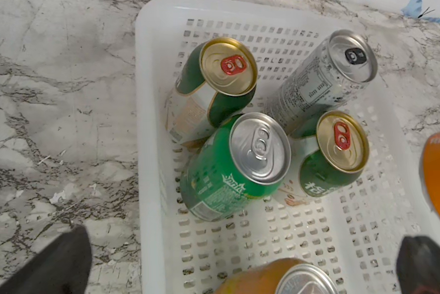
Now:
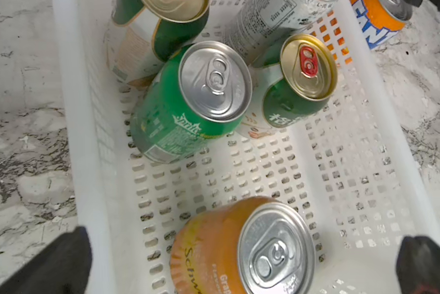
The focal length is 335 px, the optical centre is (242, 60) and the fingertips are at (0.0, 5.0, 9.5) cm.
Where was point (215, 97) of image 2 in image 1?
[258, 161]
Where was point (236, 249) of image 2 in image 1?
out of view
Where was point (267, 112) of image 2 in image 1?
[303, 180]
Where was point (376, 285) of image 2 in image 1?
out of view
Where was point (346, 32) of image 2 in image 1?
[378, 111]
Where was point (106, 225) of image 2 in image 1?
[162, 269]
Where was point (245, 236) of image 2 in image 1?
[280, 292]
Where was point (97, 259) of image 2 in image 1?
out of view
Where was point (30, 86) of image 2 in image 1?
[102, 140]
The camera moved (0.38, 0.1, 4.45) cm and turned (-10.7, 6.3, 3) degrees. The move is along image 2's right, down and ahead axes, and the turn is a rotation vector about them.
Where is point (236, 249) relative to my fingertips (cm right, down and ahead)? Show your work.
In image 1: out of view, so can't triangulate
Depth ≈ 18.7 cm
Right of the camera ≈ -0.4 cm
Down from the camera ≈ 9.9 cm
Offset = (right, down, depth) - fingertips = (-0.4, 9.9, 18.7) - (0.0, 5.0, 9.5) = (-0.4, 4.9, 9.2) cm
Would closing now pinch that exact spot? no
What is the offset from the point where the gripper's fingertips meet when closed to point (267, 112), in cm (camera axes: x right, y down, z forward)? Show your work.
In image 1: (303, 180)
Lens distortion: small
Corrected for the turn = (303, 180) rotated by (10.7, -6.3, -3) degrees = (268, 110)
Disparity in y = 110 - 112 = -2 px, too small to triangulate
Depth ≈ 27.9 cm
Right of the camera ≈ 2.0 cm
Down from the camera ≈ 4.0 cm
Offset = (right, down, depth) - fingertips = (2.0, 4.0, 27.9) - (0.0, 5.0, 9.5) = (2.0, -1.0, 18.4) cm
Would closing now pinch that exact spot? no
